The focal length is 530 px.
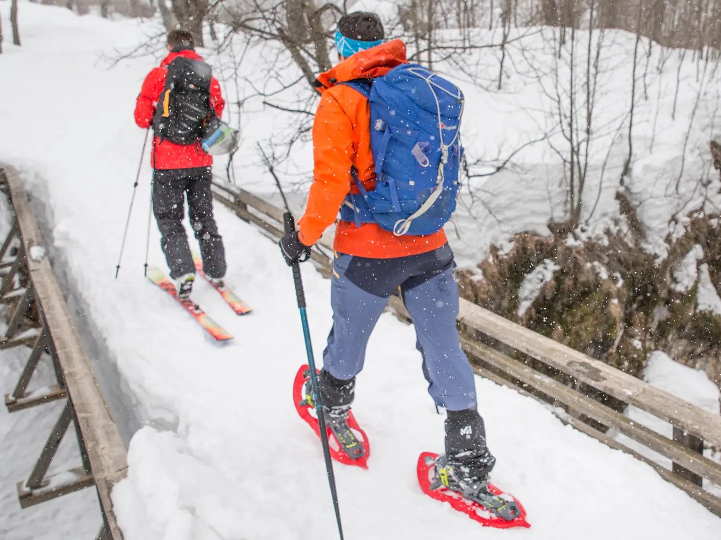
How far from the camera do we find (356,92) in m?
2.28

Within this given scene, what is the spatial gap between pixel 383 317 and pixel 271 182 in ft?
25.1

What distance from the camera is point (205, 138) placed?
16.0 feet

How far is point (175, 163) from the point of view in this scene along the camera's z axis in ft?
16.3

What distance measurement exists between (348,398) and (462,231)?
817 centimetres

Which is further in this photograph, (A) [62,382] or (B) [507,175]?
(B) [507,175]

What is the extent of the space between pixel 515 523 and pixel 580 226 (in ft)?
29.4

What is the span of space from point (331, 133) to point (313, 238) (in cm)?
49

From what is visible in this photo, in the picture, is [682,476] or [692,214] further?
[692,214]

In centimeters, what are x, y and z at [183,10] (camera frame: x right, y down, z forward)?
(-399, -586, 1203)

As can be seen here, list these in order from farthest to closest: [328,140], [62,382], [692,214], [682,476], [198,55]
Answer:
[692,214] > [62,382] > [198,55] > [682,476] > [328,140]

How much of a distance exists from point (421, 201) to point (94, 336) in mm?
4439

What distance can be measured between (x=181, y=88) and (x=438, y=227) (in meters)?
3.24

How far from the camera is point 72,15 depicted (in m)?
27.0

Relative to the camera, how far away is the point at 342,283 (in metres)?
2.63

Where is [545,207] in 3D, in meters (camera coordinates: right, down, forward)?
(3.80, -1.28, 10.78)

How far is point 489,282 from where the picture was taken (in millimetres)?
10250

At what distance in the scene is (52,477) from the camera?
488 centimetres

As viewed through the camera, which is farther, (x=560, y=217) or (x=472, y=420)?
(x=560, y=217)

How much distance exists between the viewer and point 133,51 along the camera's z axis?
1168 cm

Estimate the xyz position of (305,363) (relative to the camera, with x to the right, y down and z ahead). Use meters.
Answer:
(-0.43, 0.74, 4.19)

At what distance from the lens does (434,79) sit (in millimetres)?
2329

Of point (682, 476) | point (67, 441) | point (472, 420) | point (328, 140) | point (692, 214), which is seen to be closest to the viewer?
point (328, 140)
